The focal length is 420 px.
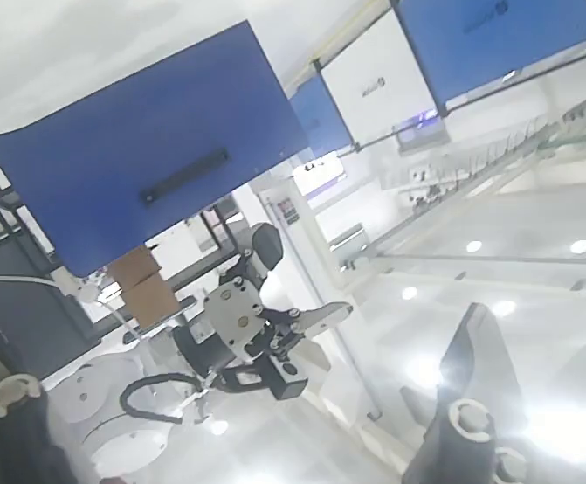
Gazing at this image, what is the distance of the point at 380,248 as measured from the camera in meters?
6.77

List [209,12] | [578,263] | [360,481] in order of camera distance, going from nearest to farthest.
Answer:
[209,12] < [578,263] < [360,481]

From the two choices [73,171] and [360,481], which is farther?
[360,481]

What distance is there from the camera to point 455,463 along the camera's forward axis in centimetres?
7.5

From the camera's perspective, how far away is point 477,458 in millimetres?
77

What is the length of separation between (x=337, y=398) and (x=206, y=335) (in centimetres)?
614.0

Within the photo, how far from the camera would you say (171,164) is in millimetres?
570

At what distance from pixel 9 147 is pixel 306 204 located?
5.62 m

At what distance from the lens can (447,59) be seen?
3459mm

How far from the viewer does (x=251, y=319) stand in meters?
0.38

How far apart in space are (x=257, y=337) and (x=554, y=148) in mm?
6593

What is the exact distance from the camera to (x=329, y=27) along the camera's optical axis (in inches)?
152.00

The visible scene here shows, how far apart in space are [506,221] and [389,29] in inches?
135.57

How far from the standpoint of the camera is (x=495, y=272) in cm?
548.6

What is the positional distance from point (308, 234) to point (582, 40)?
3.89m

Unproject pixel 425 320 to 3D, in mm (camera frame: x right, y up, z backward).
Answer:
(1931, -1143, -6228)

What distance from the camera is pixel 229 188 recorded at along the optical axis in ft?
2.04

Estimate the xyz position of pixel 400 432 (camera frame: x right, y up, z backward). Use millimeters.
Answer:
(1579, -2777, -6009)

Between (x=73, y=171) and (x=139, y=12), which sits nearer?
(x=139, y=12)

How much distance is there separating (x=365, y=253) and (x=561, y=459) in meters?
3.65

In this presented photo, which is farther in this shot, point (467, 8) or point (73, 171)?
point (467, 8)

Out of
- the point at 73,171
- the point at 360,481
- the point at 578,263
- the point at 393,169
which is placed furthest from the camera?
the point at 393,169

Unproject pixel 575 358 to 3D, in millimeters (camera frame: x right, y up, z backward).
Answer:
(3000, -1234, -4539)
